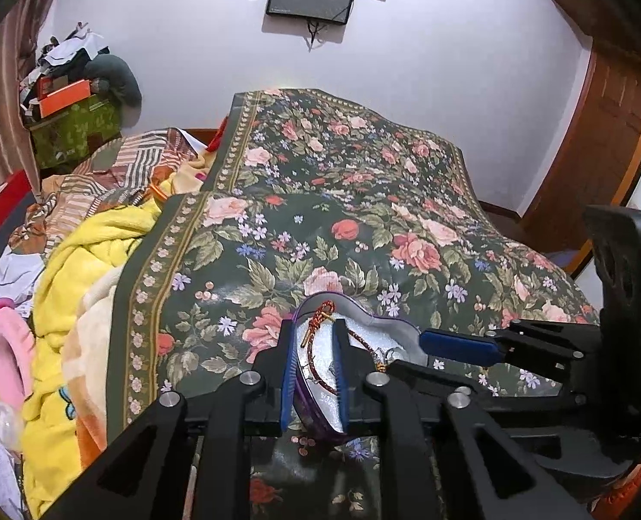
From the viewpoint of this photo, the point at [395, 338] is 18.7 cm away.
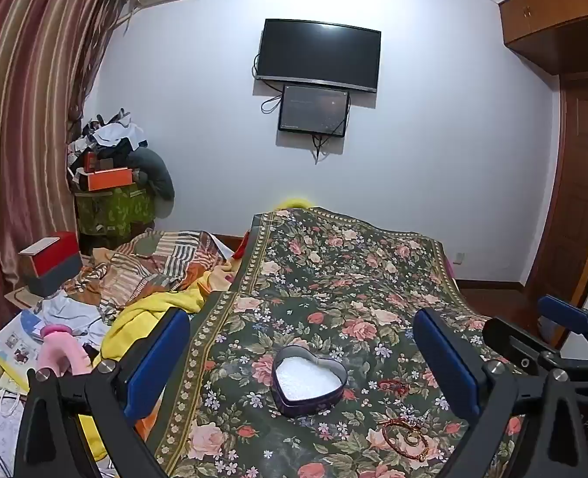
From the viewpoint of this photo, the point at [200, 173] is 165.2 cm away.
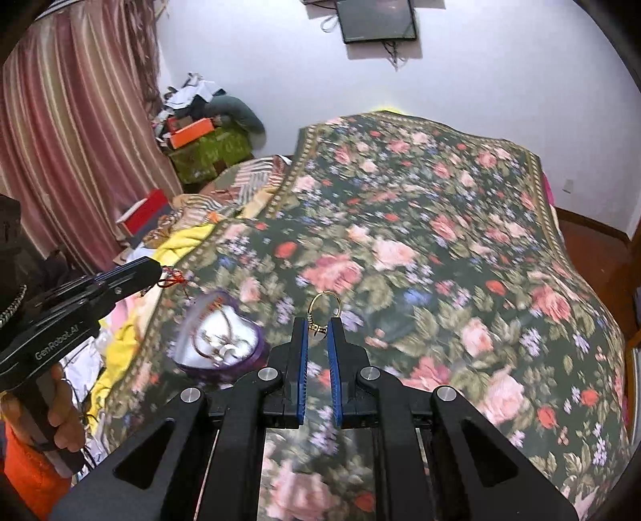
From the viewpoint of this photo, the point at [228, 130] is 142.7 cm away.
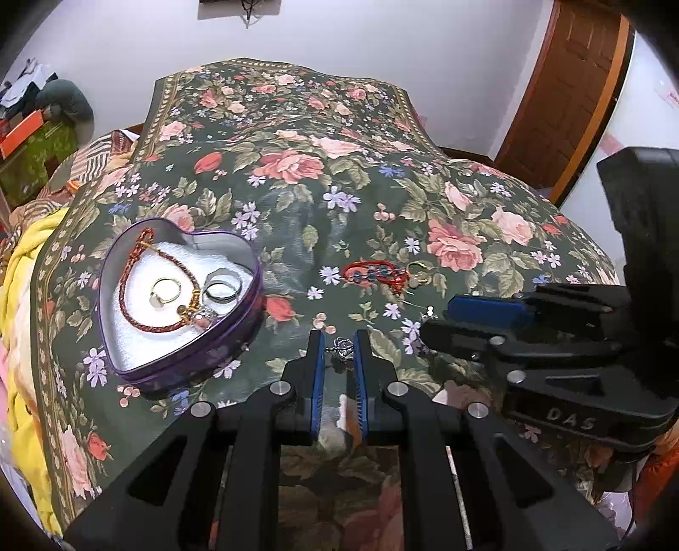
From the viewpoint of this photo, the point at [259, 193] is 18.6 cm away.
